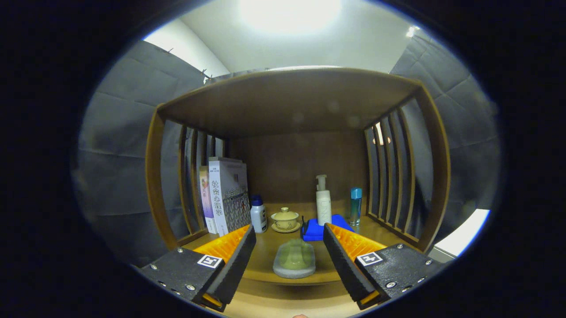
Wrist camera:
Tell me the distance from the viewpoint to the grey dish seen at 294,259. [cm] 19.0 cm from the camera.
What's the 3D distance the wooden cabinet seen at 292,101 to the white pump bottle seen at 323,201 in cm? Best guess: 32.3 cm.
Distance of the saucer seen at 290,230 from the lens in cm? Somewhere near 37.7 cm.
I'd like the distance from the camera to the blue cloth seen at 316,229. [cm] Approximately 36.7 cm.
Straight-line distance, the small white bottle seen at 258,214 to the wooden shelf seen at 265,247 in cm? Best guess: 11.1 cm.
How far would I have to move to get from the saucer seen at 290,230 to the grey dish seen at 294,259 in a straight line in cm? Roughly 19.0 cm in a straight line.
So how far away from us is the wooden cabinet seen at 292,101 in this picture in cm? Somewhere near 27.5 cm.
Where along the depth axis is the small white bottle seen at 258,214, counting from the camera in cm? 37.7 cm.
